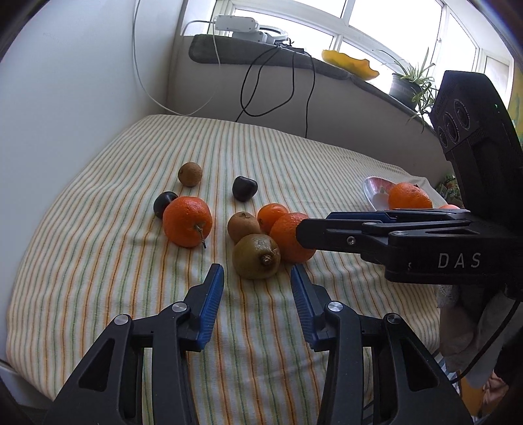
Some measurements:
Moving the striped cloth at column 98, row 259 over to the yellow dish at column 360, row 67 requires a horizontal shift in the frame to the right.
The kiwi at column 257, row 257, as compared with the striped cloth at column 98, row 259, is found further to the right in the image.
For the yellow dish at column 360, row 67 versus the kiwi in the camera frame, the vertical direction is up.
the depth move for the striped cloth at column 98, row 259 to reach the yellow dish at column 360, row 67, relative to the camera, is farther
the depth move for the yellow dish at column 360, row 67 to reach the kiwi, relative to the camera, is closer
